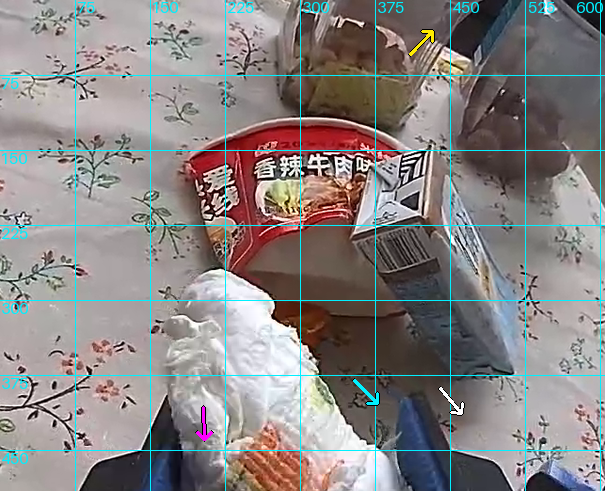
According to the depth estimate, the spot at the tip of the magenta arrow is 4 inches from the camera.
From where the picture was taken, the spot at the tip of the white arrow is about 11 inches away.
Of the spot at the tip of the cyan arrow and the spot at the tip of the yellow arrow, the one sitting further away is the spot at the tip of the yellow arrow.
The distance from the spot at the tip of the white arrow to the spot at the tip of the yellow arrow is 9 inches.
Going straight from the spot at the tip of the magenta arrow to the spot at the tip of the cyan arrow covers 8 inches.
